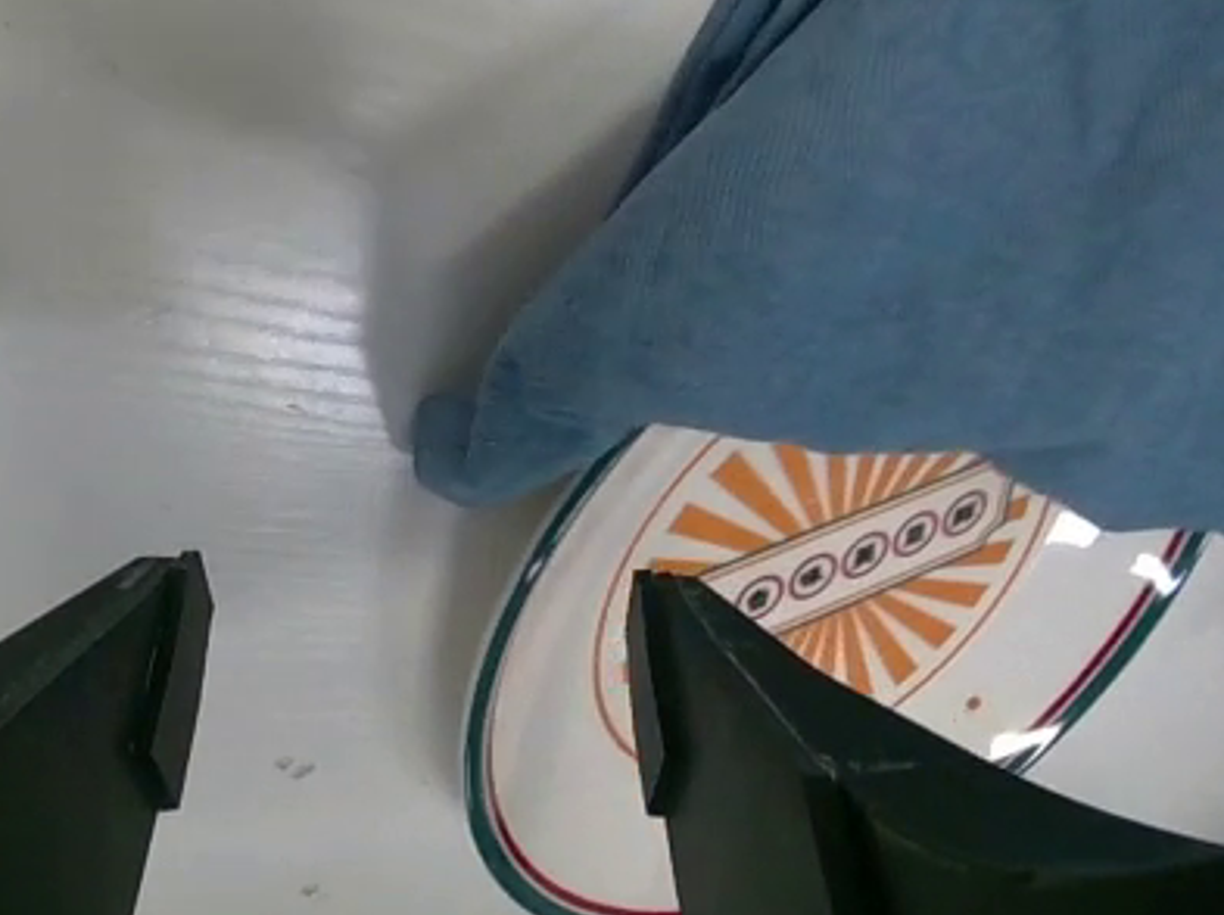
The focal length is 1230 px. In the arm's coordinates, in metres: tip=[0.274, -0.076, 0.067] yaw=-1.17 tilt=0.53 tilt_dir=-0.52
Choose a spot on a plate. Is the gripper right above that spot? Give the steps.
Plate: pixel (932, 583)
Where the gripper would land: (271, 387)
Gap right in the picture ≈ 0.155 m
Gap up in the picture ≈ -0.087 m
Picture right, in the arm's axes = (cos(yaw), sin(yaw)) = (cos(-1.17), sin(-1.17)) = (0.390, -0.921)
Picture up, in the arm's axes = (-sin(yaw), cos(yaw)) = (0.921, 0.390)
Move = gap right × picture right + gap up × picture up = 0.155 × (0.390, -0.921) + (-0.087) × (0.921, 0.390) = (-0.020, -0.177) m
Target = tip + move = (0.274, -0.076) + (-0.020, -0.177) = (0.254, -0.253) m
Distance to move = √((-0.020)² + (-0.177)²) = 0.178 m
Lined up (within 0.02 m)? 0.178 ≥ 0.02, so no
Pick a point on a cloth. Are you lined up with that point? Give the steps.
Cloth: pixel (1051, 166)
Where the gripper would land: (271, 387)
Gap right in the picture ≈ 0.121 m
Gap up in the picture ≈ 0.029 m
Picture right, in the arm's axes = (cos(yaw), sin(yaw)) = (cos(-1.17), sin(-1.17)) = (0.390, -0.921)
Picture up, in the arm's axes = (-sin(yaw), cos(yaw)) = (0.921, 0.390)
Move = gap right × picture right + gap up × picture up = 0.121 × (0.390, -0.921) + 0.029 × (0.921, 0.390) = (0.074, -0.100) m
Target = tip + move = (0.274, -0.076) + (0.074, -0.100) = (0.348, -0.176) m
Distance to move = √(0.074² + (-0.100)²) = 0.124 m
Lined up (within 0.02 m)? 0.124 ≥ 0.02, so no
